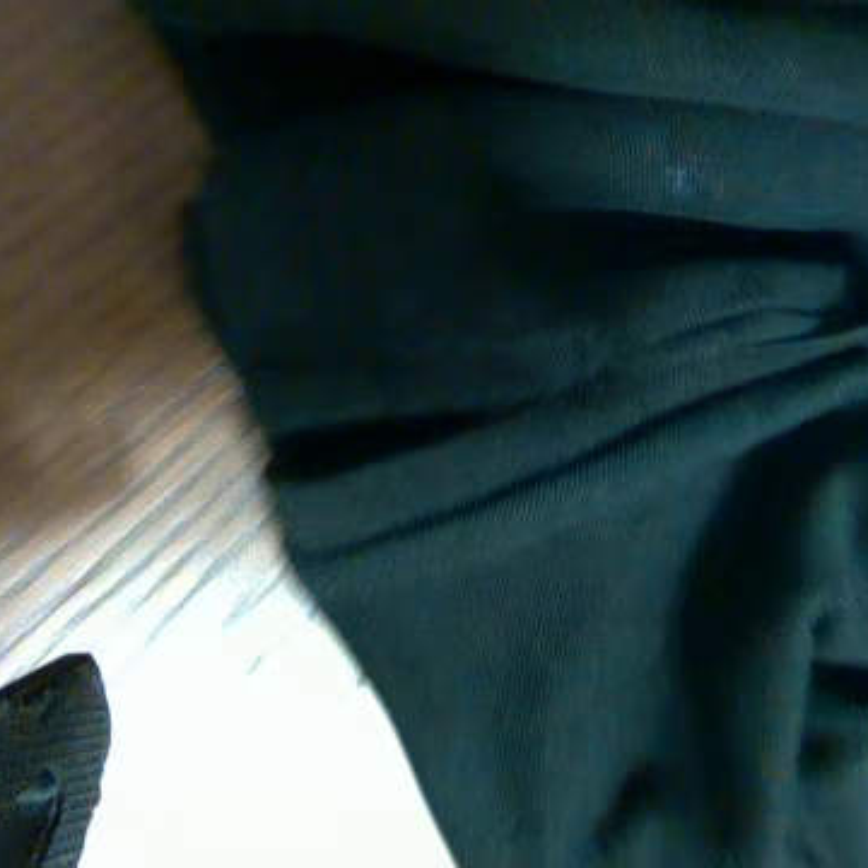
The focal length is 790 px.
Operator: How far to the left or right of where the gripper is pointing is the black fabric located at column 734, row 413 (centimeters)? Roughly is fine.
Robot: Right by 5 centimeters
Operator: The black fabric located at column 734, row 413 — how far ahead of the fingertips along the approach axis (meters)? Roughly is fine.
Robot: 0.08 meters
